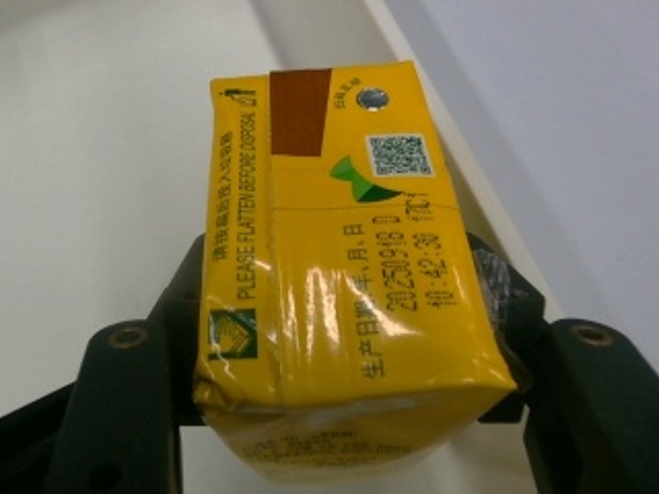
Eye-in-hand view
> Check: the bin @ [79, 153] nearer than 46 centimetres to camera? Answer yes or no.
Yes.
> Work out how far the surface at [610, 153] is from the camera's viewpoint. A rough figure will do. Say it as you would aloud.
Nineteen centimetres.
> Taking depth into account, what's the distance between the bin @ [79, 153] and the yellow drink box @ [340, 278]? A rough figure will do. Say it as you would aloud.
Nineteen centimetres.
